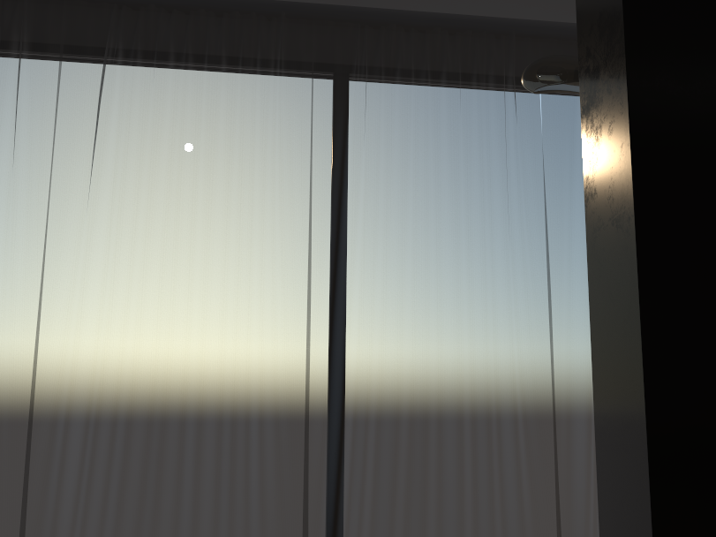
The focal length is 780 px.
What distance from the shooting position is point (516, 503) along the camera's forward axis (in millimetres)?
3295

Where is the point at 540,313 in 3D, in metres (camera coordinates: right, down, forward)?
(0.84, 0.21, 3.50)

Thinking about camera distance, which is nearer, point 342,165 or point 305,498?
point 305,498

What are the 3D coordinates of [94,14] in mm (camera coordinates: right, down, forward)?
(-1168, -1131, 3596)

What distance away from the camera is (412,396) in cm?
340

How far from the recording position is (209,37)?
359 cm

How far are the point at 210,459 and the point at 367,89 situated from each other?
1803 mm

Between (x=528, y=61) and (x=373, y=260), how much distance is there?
126 centimetres

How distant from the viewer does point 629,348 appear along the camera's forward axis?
417 millimetres

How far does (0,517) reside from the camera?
10.4ft

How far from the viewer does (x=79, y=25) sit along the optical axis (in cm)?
357

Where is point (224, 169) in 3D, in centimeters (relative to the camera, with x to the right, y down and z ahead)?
(-59, -44, 354)

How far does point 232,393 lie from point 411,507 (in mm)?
901

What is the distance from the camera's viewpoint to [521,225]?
354cm

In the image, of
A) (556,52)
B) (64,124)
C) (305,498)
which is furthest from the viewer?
(556,52)

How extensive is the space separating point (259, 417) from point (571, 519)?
1.43 metres

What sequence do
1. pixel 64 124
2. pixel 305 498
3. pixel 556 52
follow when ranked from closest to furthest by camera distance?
1. pixel 305 498
2. pixel 64 124
3. pixel 556 52

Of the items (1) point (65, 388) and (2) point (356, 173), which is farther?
(2) point (356, 173)

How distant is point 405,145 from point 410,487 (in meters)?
1.52

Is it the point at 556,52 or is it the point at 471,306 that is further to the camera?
the point at 556,52

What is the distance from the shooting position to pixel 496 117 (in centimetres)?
363

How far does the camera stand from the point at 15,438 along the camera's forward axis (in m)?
3.21

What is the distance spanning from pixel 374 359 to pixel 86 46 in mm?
1874
